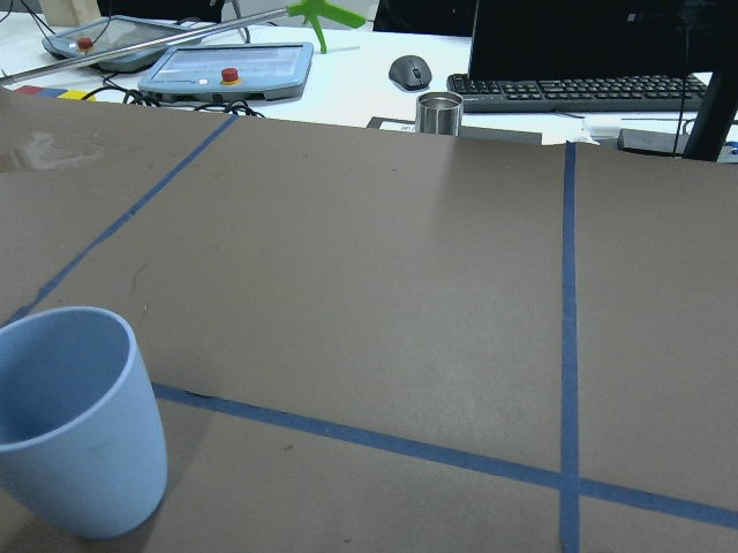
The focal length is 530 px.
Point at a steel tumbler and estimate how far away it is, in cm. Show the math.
Position in the image: (439, 113)
Edges: (417, 111), (463, 114)
Apparent size = √((463 − 417)² + (114 − 111)²) = 46 px
Real size ≈ 5.5 cm
Depth = focal length × real size / apparent size = 530 × 5.5 / 46 = 63.4 cm
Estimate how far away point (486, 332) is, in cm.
38.3
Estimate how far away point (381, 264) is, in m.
0.44
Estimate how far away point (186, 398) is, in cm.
34.5
